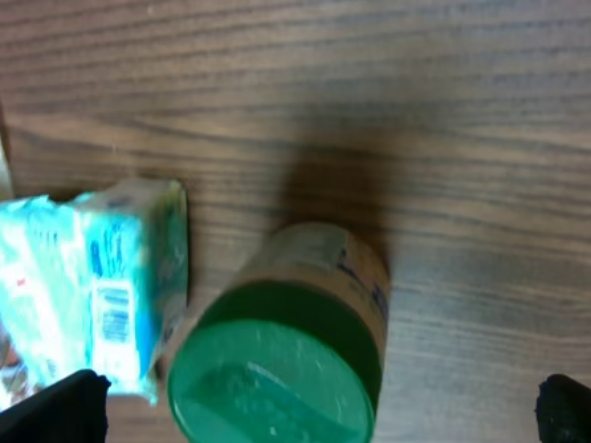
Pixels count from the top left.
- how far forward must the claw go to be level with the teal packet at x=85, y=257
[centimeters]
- Roughly 7.0 cm.
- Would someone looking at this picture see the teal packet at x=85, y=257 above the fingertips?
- Yes.
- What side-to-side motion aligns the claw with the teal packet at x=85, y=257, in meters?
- 0.093 m to the left.
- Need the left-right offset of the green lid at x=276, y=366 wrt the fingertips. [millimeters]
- 16 mm to the left.
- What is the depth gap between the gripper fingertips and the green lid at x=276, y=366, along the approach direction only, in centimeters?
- Roughly 2.5 cm.
